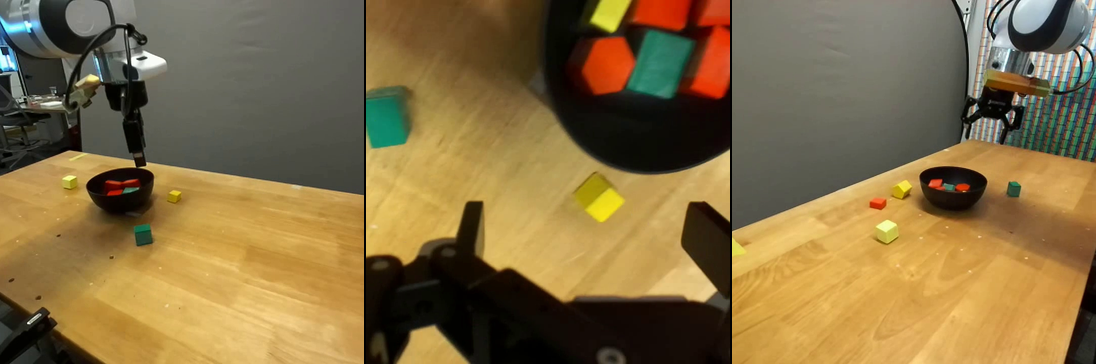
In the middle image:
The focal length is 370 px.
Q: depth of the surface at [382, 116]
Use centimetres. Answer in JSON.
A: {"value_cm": 23.0}
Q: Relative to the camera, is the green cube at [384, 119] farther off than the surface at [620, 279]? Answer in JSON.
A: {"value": false}
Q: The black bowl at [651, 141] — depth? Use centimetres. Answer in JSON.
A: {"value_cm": 27.0}
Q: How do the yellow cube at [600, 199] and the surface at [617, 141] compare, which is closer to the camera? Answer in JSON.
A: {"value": "surface at [617, 141]"}
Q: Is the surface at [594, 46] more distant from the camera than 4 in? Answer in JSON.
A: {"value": true}
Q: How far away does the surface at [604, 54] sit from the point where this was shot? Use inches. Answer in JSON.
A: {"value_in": 9.6}
